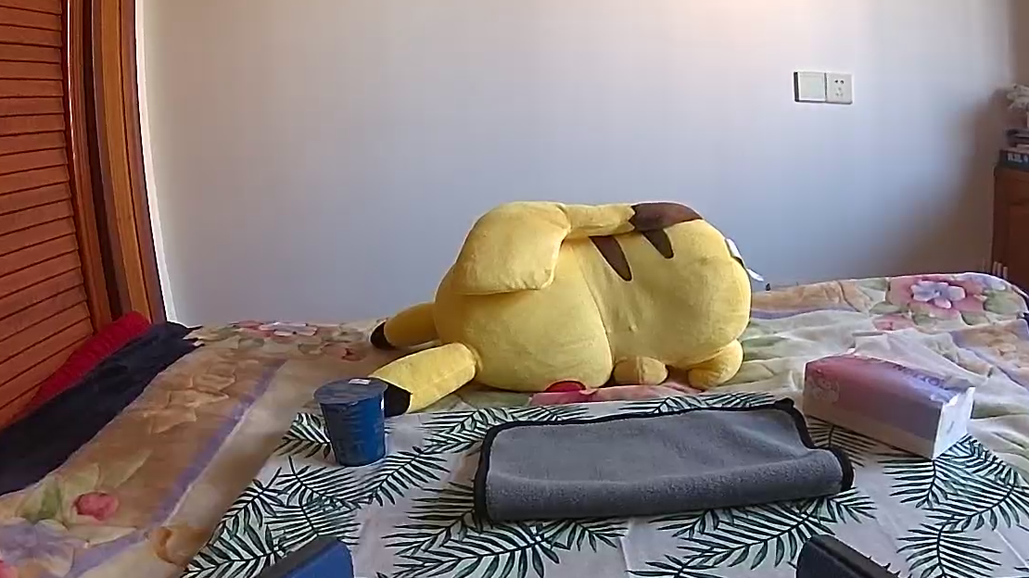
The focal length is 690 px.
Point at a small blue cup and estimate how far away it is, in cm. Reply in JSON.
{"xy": [353, 415], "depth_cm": 58.0}
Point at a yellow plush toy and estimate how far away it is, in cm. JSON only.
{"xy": [550, 295], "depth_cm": 77.4}
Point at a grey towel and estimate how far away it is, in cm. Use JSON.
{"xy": [621, 466], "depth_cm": 56.1}
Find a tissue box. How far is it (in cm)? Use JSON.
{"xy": [915, 411], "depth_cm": 56.1}
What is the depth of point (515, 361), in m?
0.773
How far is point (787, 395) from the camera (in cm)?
71.2
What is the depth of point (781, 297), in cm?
107.9
